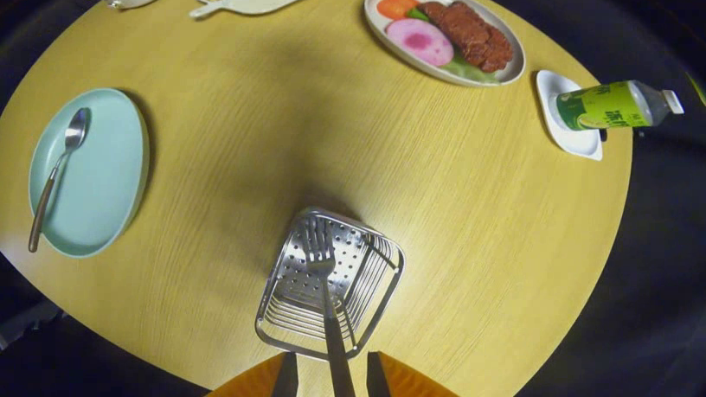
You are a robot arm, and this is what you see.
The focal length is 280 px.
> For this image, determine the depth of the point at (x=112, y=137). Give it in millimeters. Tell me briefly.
In this image, the depth of the point at (x=112, y=137) is roughly 225 millimeters.
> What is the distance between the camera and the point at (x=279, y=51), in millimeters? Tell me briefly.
The point at (x=279, y=51) has a depth from the camera of 257 millimeters.
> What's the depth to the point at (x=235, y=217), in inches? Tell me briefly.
The camera sees the point at (x=235, y=217) at a depth of 10 inches.
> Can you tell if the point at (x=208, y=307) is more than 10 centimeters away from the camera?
yes
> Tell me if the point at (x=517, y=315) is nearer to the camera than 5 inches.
no
